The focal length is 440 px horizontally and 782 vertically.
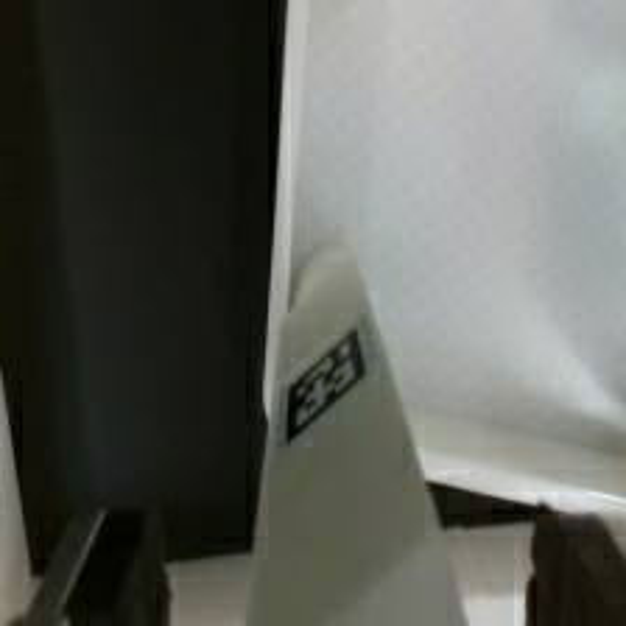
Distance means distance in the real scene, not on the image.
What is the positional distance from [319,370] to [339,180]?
7.4cm

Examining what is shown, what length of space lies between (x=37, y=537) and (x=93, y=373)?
0.054 m

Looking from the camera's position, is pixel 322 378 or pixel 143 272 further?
pixel 143 272

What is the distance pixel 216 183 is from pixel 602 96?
0.157 m

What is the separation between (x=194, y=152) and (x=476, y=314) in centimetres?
12.5

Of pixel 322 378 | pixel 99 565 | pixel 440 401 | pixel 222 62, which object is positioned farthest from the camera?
pixel 440 401

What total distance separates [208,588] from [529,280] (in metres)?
0.158

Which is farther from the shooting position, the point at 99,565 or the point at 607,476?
the point at 607,476

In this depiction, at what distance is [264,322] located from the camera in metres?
0.190

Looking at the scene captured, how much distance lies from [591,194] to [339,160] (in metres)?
0.105

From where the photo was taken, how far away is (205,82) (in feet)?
0.573

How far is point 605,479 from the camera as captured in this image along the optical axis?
0.196 meters

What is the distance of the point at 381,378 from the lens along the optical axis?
0.334 ft

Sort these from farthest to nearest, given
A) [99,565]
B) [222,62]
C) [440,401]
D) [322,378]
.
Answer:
[440,401] > [222,62] > [322,378] > [99,565]

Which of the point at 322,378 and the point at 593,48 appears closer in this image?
the point at 322,378

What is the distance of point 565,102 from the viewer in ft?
0.585

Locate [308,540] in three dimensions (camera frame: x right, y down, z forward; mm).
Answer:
(-2, 23, 78)

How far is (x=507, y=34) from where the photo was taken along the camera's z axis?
0.571 feet

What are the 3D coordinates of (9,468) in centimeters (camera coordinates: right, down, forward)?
(-13.4, 3.9, 19.2)

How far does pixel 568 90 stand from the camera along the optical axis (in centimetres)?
17.8

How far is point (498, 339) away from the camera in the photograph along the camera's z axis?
0.193 m

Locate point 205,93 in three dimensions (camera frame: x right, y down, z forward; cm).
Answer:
(-4.4, -4.8, 17.5)

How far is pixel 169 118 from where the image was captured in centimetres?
17.7
